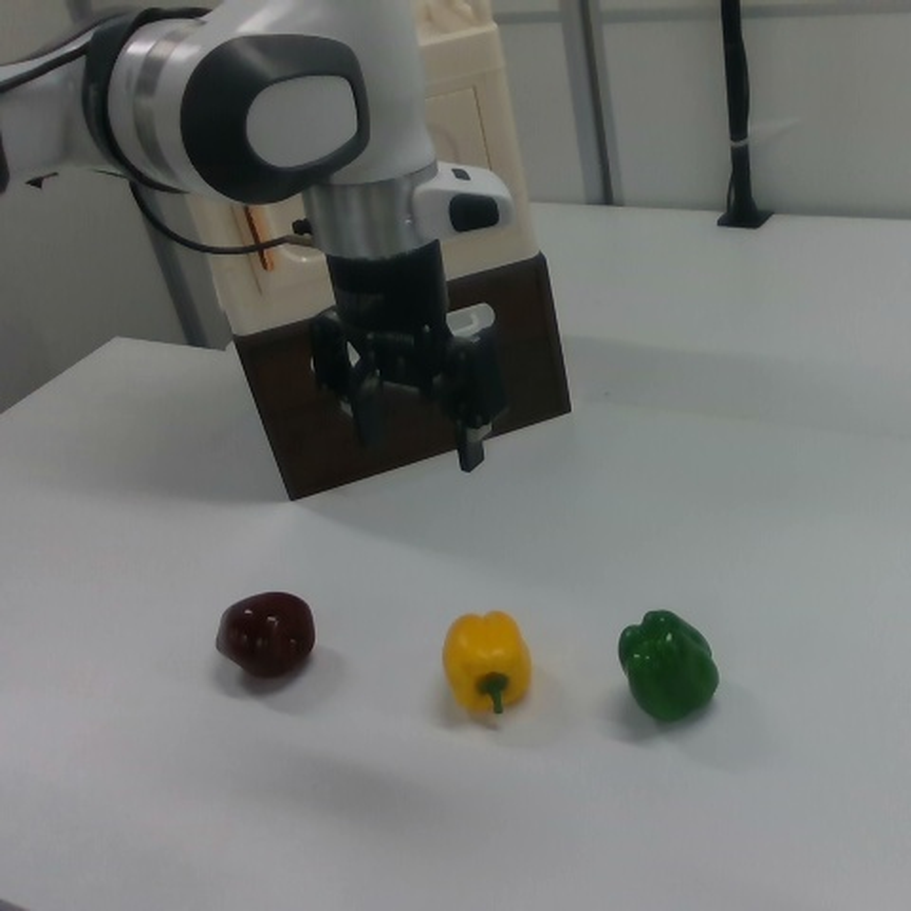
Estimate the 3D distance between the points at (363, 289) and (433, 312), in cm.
5.0
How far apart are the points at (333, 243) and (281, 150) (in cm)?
10.5
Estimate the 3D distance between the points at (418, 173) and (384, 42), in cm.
8.0
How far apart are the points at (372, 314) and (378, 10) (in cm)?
18.7
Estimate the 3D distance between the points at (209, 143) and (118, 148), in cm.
8.6
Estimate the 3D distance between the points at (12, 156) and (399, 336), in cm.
25.3
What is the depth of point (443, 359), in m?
0.779
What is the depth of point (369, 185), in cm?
69.9
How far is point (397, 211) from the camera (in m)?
0.713
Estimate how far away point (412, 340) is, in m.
0.778
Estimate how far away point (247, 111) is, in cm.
60.3
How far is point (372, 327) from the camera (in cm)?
75.4
